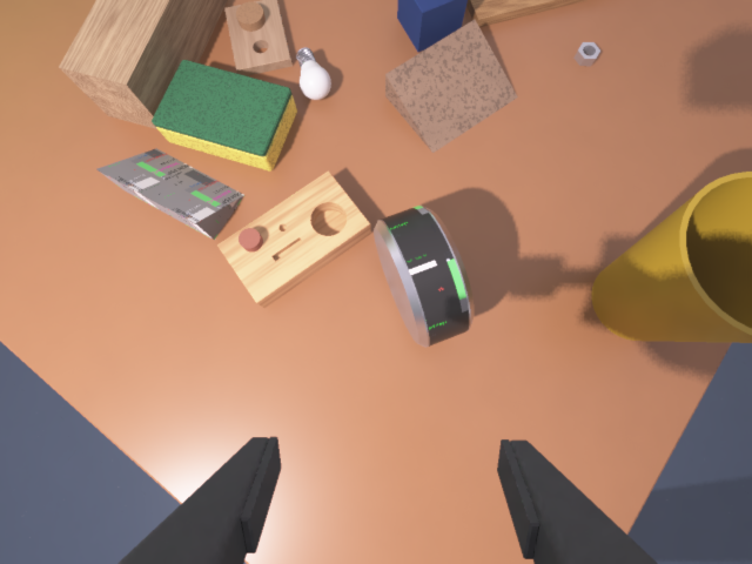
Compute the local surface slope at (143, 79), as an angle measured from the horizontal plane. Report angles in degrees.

90°

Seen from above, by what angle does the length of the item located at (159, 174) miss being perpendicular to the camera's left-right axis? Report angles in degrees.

58°

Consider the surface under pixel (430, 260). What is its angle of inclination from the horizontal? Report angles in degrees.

3°

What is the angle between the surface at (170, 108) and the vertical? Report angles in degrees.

90°

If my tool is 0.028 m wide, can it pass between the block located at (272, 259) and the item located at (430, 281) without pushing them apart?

No

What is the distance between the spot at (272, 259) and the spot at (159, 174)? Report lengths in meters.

0.113 m

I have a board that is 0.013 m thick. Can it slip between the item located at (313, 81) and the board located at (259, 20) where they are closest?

No

